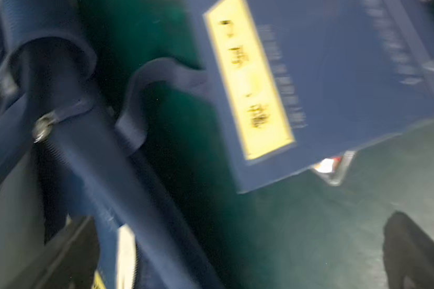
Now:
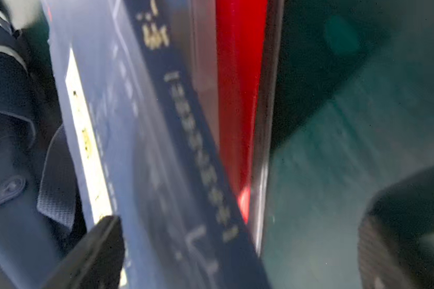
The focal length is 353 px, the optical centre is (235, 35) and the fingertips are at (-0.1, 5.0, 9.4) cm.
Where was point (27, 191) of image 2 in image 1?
[95, 110]
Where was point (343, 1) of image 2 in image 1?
out of view
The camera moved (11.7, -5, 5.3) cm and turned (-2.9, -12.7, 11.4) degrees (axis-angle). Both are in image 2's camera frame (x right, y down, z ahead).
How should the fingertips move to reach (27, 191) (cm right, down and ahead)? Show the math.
Same point in image 1: (95, 110)
Lens distortion: small
With the camera's turn undone = (95, 110) rotated by (2.9, 12.7, -11.4) degrees = (194, 105)
Parallax in x = 194 - 27 = 167 px
Pixels from centre = 194 - 235 = -41 px
Depth = (focal length * move right - pixels from centre * move ahead) / parallax = (353 * 11.7 - (-41) * 5.3) / 167 = (4130.1 - (-217.3)) / 167 = 4347.4 / 167 = 26.0 cm
Right of the camera: about -15.4 cm
Down from the camera: about 10.8 cm
From the fingertips = (right, down, depth) - fingertips = (-15.4, 10.8, 26.0) - (-0.1, 5.0, 9.4) = (-15.3, 5.8, 16.6) cm
Between the fingers? no
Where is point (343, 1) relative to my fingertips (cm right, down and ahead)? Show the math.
Same point in image 1: out of view, so can't triangulate
Estimated depth: about 8.5 cm
Right of the camera = (x - centre x) * depth / focal length = (343 - 235) * 8.5 / 353 = 2.6 cm
Down from the camera = (y - centre y) * depth / focal length = (1 - 35) * 8.5 / 353 = -0.8 cm
From the fingertips = (right, down, depth) - fingertips = (2.6, -0.8, 8.5) - (-0.1, 5.0, 9.4) = (2.7, -5.8, -0.9) cm
Between the fingers? no
